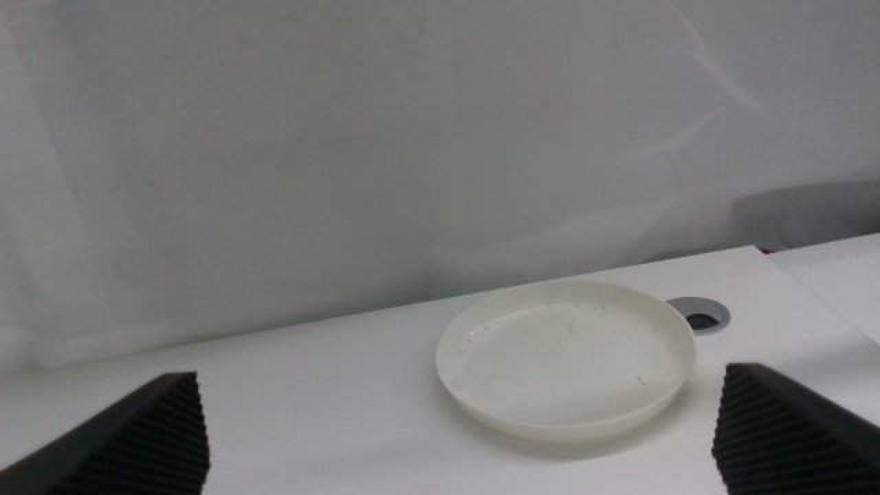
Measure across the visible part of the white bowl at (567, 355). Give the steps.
Actual span: about 17.6 cm
Opposite edges: (436, 361), (695, 361)
Span in the image = 695 - 436 = 259 px
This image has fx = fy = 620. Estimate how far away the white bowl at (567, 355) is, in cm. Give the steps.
Distance from the camera = focal length * actual span / span in the image = 620 * 17.6 / 259 = 42.1 cm
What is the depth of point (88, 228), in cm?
54.1
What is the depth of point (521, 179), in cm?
57.3
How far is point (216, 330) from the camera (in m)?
0.596
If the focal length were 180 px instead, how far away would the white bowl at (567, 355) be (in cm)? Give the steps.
Distance from the camera = focal length * actual span / span in the image = 180 * 17.6 / 259 = 12.2 cm
